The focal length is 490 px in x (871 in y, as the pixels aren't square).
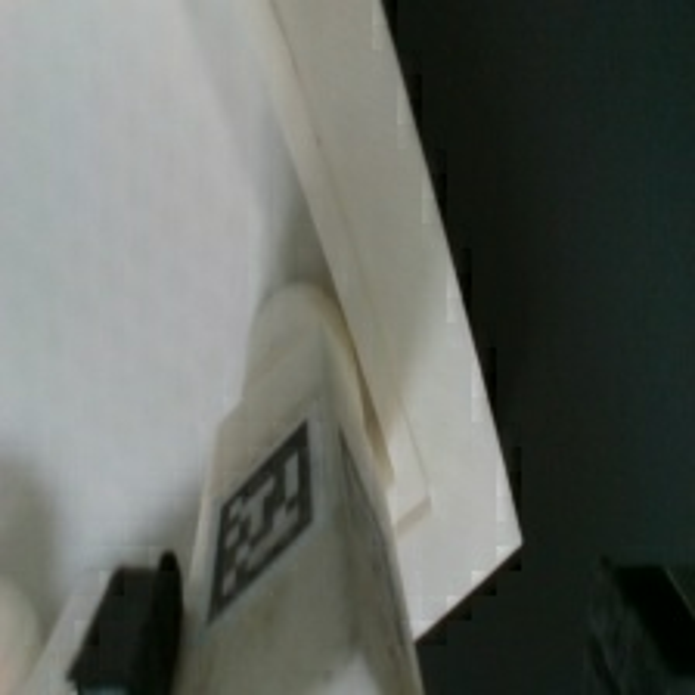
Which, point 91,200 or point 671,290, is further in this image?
point 671,290

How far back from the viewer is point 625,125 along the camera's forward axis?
14.6 centimetres

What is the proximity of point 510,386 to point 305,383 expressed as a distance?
3.27 inches

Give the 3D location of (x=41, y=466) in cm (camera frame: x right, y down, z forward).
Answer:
(-9.3, 2.1, 14.7)

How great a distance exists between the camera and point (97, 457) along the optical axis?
14.8cm

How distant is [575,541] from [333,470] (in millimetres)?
127

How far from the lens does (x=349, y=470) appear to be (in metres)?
0.082

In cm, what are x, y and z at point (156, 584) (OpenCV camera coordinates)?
(-2.9, 2.0, 7.3)

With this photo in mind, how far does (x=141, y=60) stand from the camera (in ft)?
0.415

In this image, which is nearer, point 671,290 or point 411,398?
point 411,398

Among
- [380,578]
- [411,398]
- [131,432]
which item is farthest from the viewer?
[131,432]

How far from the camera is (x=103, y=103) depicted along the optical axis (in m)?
0.128

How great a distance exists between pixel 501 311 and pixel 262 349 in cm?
7.5

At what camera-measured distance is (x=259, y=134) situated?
5.23 inches

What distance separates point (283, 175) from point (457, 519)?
0.235ft

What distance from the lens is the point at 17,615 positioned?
0.150 m

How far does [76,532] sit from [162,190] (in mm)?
69

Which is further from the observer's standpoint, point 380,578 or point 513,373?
point 513,373

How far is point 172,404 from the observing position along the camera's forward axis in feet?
0.481

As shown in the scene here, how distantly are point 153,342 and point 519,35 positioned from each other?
0.377 ft

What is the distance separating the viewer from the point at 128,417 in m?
0.146

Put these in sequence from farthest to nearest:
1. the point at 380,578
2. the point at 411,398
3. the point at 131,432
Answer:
the point at 131,432 → the point at 411,398 → the point at 380,578

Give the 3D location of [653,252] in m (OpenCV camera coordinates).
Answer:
(0.095, -0.016, 0.155)
